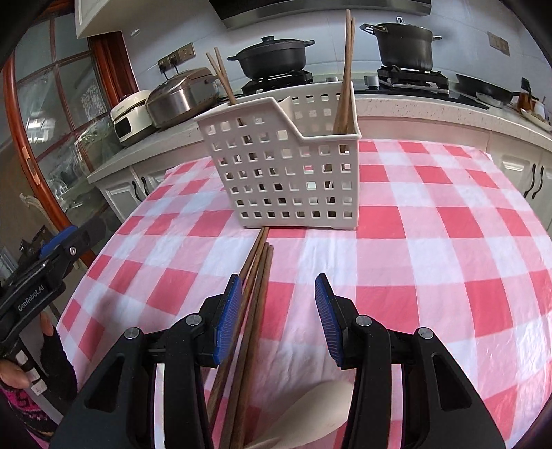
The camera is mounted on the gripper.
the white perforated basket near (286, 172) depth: 19 centimeters
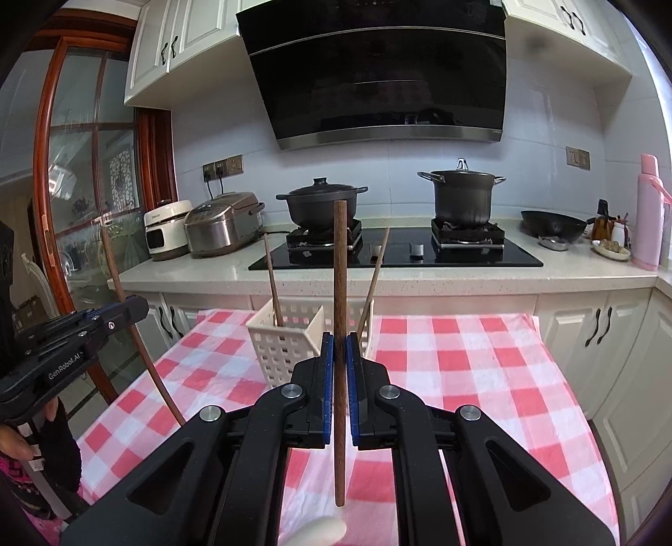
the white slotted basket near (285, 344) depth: 30 centimeters
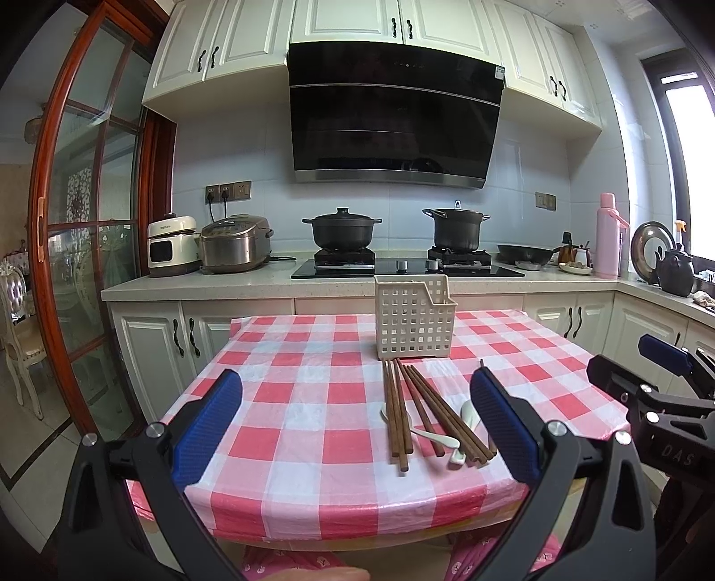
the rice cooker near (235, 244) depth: 91 centimeters
